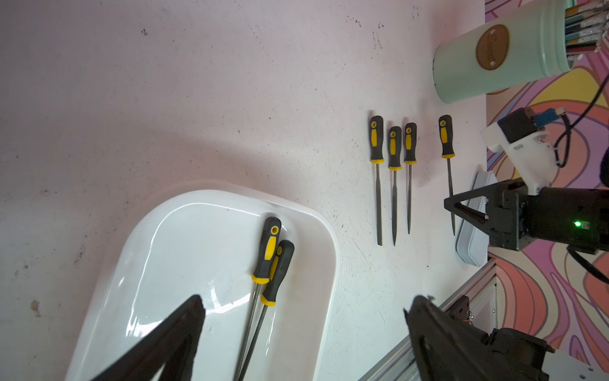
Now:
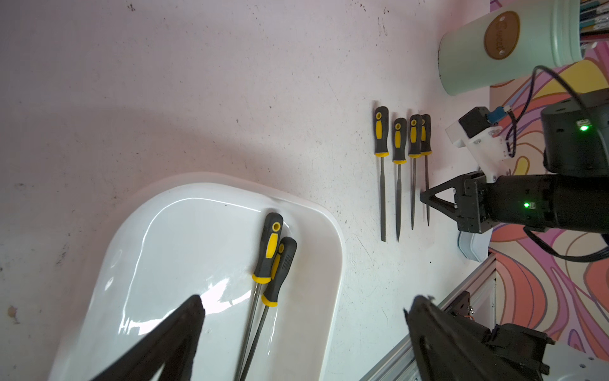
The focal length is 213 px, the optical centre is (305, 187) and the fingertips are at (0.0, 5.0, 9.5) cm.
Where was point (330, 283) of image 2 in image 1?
[325, 284]
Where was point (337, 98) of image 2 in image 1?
[333, 109]
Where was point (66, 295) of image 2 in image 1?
[84, 291]
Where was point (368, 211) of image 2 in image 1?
[364, 216]
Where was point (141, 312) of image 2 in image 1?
[148, 308]
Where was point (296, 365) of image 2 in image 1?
[293, 363]
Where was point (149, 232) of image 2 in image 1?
[157, 234]
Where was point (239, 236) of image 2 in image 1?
[240, 239]
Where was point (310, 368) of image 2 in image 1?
[306, 365]
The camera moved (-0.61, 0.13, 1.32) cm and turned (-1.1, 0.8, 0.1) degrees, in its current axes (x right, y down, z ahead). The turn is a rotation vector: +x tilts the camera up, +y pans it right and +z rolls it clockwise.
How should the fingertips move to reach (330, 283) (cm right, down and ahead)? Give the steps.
In image 1: (325, 284)
Lens distortion: small
Corrected for the turn = (325, 284) rotated by (1.1, -0.8, -0.1) degrees = (322, 279)
Disparity in x = 322 - 330 = -8 px, too small to triangulate
Depth ≈ 19.1 cm
Right of the camera ≈ 2.2 cm
Down from the camera ≈ 8.1 cm
Offset = (right, down, depth) - fingertips = (2.2, 8.1, 19.1) - (0.0, 5.0, 9.5) = (2.2, 3.1, 9.6) cm
Would the fingertips close on that exact spot? no
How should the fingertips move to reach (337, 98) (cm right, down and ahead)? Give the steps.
In image 1: (333, 109)
Lens distortion: small
Corrected for the turn = (333, 109) rotated by (1.1, -0.8, -0.1) degrees = (330, 104)
Disparity in x = 330 - 337 = -7 px, too small to triangulate
Depth ≈ 25.4 cm
Right of the camera ≈ 3.7 cm
Down from the camera ≈ -9.9 cm
Offset = (right, down, depth) - fingertips = (3.7, -9.9, 25.4) - (0.0, 5.0, 9.5) = (3.7, -14.9, 15.9) cm
Would the fingertips close on that exact spot? no
